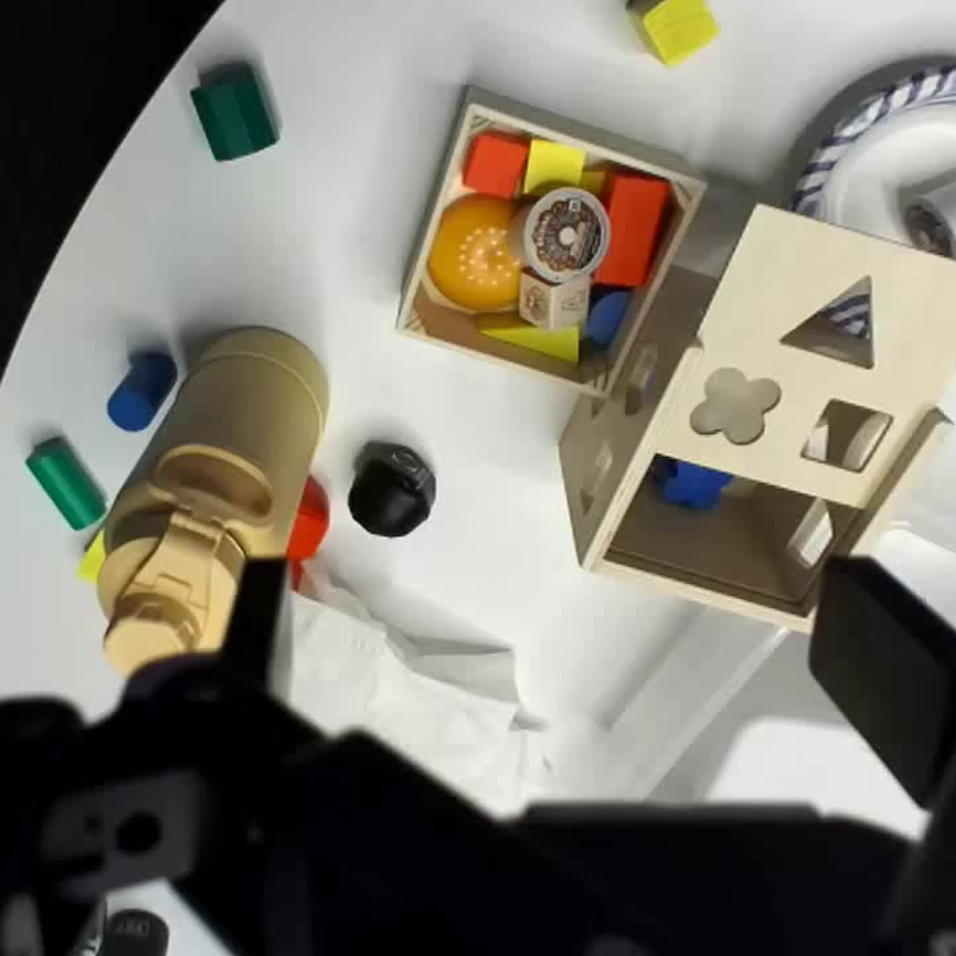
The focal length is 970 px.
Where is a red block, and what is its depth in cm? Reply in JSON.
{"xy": [640, 194], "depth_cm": 54.5}
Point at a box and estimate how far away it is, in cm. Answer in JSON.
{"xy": [440, 323], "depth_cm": 59.7}
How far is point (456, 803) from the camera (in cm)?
8.9
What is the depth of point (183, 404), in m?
0.550
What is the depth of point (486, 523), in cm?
68.9
